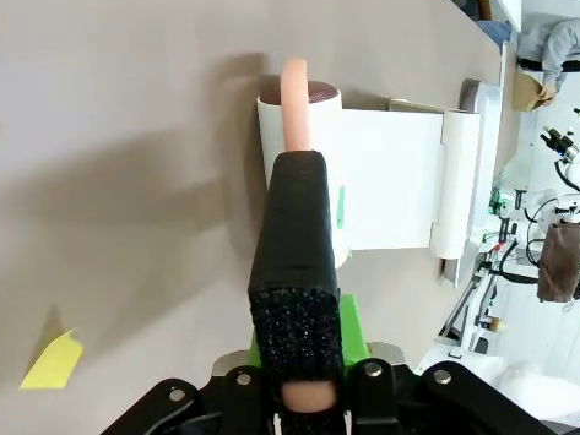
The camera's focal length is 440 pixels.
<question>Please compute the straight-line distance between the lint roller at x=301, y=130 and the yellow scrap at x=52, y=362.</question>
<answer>14.0cm</answer>
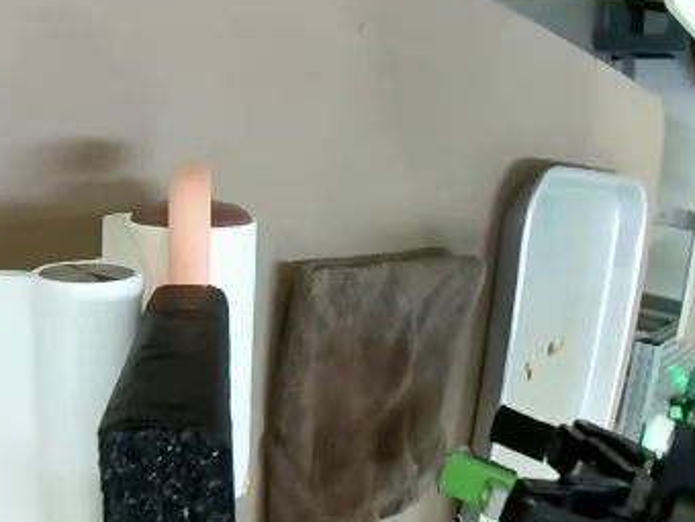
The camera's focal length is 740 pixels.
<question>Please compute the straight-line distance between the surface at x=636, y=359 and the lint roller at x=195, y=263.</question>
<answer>193.3cm</answer>
